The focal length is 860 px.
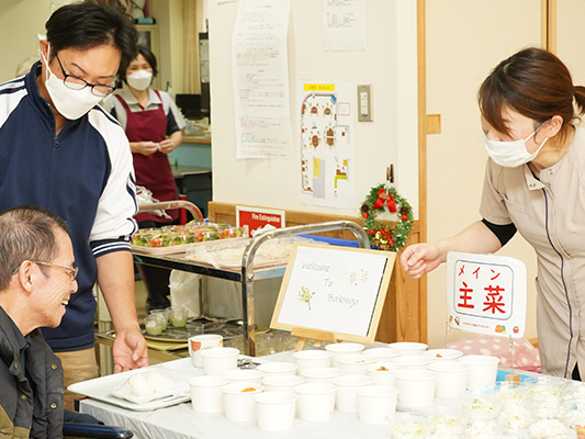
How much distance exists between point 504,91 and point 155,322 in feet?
7.09

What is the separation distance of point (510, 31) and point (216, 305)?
2.10 m

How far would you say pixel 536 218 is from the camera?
2.59 meters

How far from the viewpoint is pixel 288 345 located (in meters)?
3.62

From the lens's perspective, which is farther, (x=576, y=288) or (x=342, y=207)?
(x=342, y=207)

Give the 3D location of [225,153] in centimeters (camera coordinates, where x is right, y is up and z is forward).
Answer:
(-39, 38, 497)

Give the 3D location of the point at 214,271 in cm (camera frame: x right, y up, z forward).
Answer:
(-32, -22, 356)

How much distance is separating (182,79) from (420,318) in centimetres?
727

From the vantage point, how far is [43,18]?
28.7 feet

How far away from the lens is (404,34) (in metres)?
4.06

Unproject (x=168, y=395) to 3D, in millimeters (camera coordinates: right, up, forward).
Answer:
(-342, -485, 2369)

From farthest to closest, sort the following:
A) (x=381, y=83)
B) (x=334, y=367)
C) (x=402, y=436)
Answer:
(x=381, y=83) → (x=334, y=367) → (x=402, y=436)

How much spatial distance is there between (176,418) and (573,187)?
1287 mm

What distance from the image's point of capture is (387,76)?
4.09m

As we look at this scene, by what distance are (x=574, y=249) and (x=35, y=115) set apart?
1.66 meters

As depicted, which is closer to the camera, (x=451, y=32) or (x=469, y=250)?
(x=469, y=250)

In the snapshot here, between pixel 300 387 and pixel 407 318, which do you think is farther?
pixel 407 318

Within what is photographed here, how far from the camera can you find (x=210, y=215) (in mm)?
5102

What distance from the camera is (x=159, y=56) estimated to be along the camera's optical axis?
10879mm

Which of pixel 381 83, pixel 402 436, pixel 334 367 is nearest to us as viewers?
pixel 402 436

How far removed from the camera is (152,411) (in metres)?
2.29

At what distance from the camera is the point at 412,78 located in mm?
4121

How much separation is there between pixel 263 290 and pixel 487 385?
6.67 ft
